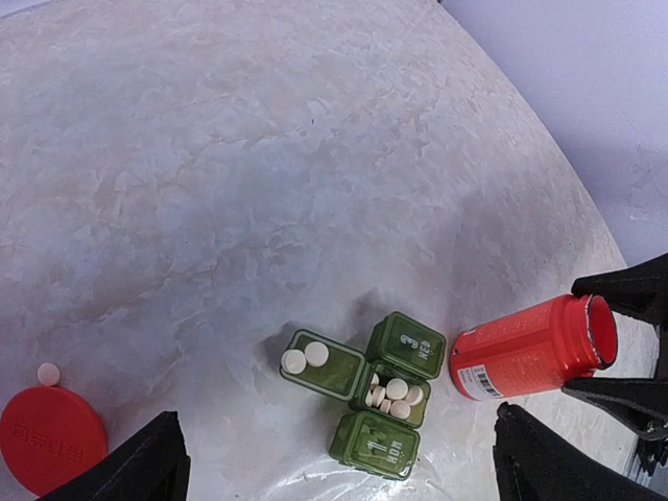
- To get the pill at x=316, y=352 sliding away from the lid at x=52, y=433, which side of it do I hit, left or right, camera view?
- left
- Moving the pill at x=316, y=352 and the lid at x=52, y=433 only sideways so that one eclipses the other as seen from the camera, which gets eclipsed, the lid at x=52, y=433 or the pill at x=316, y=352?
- the pill
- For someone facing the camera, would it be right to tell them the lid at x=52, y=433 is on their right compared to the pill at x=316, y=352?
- yes
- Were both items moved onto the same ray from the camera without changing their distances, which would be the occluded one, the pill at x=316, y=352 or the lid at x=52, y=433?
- the pill
